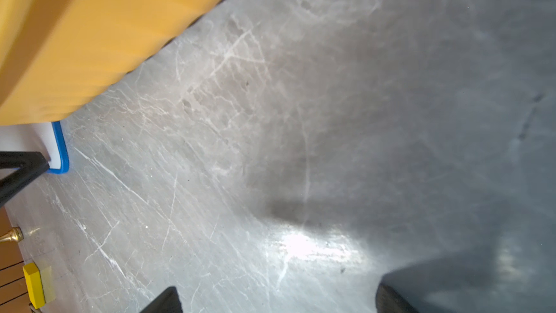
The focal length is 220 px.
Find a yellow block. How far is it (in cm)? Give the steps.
Location: (32, 272)
Endpoints: (29, 263), (39, 307)
Apparent span = √((39 − 29)² + (307 − 263)²) = 45 px
Real span ≈ 9.1 cm
Distance = focal length × real span / apparent span = 220 × 9.1 / 45 = 44.5 cm
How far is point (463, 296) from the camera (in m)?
0.08
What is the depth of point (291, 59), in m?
0.10
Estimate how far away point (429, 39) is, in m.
0.07
